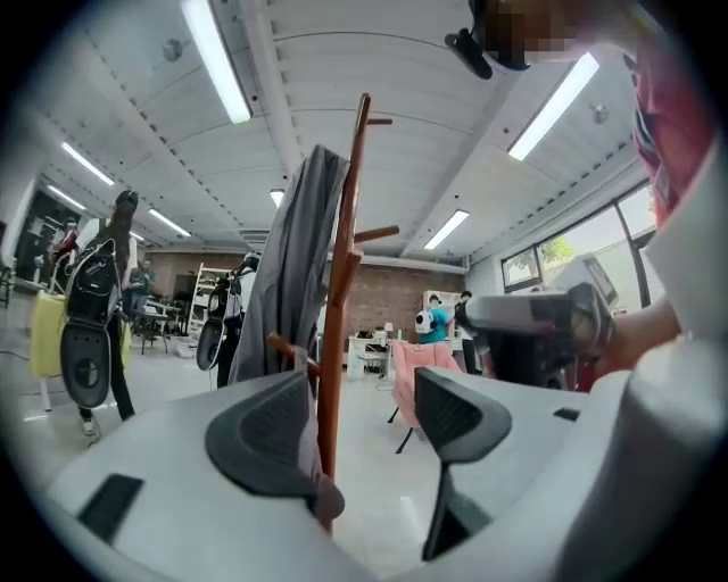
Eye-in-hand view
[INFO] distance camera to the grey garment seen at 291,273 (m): 0.25
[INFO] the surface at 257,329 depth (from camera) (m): 0.22
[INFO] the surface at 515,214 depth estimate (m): 2.26
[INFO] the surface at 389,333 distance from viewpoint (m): 3.80
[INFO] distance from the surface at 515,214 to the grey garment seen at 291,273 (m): 3.65
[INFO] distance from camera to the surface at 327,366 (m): 0.23
